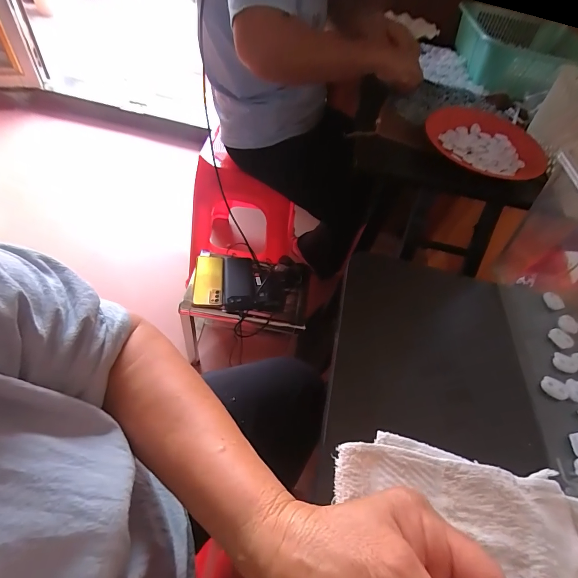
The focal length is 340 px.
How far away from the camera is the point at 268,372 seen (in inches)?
23.88

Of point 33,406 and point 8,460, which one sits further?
point 33,406

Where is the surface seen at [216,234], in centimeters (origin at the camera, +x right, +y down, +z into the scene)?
(-31.6, -23.8, 145.8)

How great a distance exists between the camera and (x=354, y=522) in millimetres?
180

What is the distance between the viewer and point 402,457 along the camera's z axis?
25.9 cm

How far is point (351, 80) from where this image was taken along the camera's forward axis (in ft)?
2.028

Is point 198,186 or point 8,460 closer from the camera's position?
point 8,460

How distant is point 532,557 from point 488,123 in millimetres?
657

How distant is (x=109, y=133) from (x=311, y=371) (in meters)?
1.697

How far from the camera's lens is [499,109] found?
2.314 feet

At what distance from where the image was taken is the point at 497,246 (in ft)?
2.133

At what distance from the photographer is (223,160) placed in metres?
0.920

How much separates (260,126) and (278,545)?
838mm

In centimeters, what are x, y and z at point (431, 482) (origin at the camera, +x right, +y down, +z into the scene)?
(10.5, 14.2, 25.2)

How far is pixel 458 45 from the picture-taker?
3.085ft

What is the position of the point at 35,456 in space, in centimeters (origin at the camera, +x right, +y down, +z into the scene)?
(-13.3, 8.7, 17.5)

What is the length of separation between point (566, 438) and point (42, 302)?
16.39 inches

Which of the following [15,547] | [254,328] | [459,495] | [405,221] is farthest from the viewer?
[254,328]

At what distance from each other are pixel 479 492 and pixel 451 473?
0.021m

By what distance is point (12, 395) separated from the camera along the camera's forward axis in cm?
17.4

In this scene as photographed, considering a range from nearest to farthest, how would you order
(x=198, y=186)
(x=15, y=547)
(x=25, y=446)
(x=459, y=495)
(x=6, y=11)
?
(x=15, y=547) → (x=25, y=446) → (x=459, y=495) → (x=198, y=186) → (x=6, y=11)

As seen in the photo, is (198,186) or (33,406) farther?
(198,186)

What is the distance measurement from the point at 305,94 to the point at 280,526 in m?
0.766
